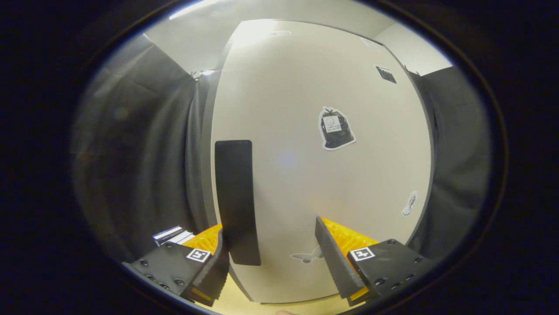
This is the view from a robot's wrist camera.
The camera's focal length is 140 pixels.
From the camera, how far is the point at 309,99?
Maybe 0.17 m.
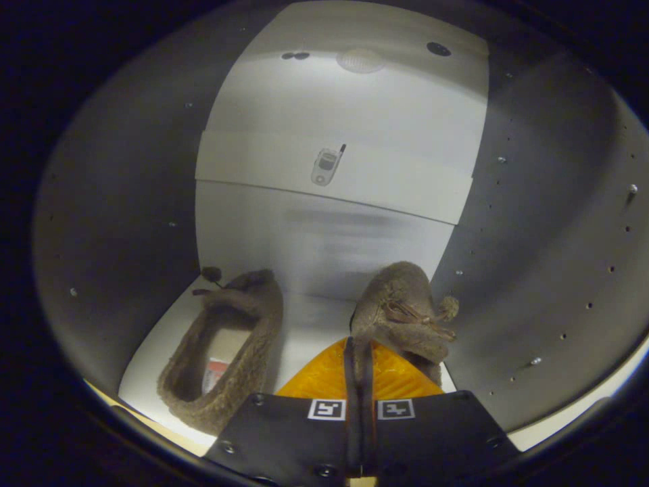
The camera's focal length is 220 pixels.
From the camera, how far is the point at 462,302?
Maybe 0.20 m.
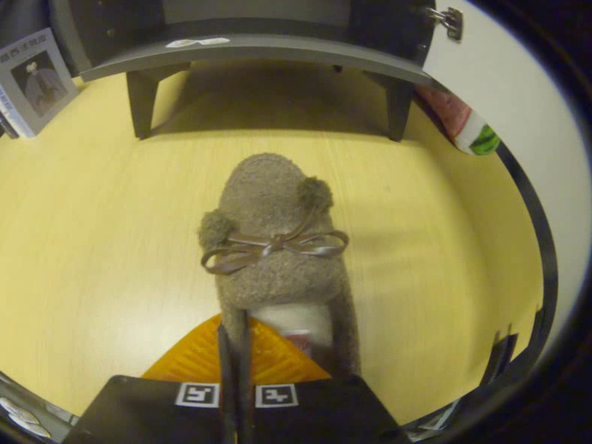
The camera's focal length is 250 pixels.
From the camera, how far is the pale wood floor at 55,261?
Maybe 0.08 m.
